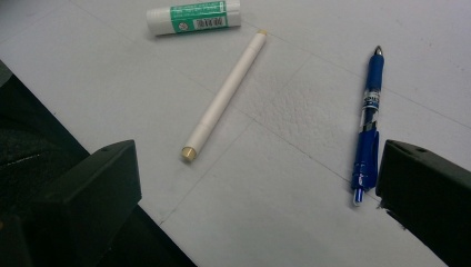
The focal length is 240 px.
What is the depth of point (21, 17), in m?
0.304
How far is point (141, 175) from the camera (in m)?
0.191
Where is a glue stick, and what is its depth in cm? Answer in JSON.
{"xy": [194, 18], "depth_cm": 24.2}
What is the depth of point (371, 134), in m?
0.177
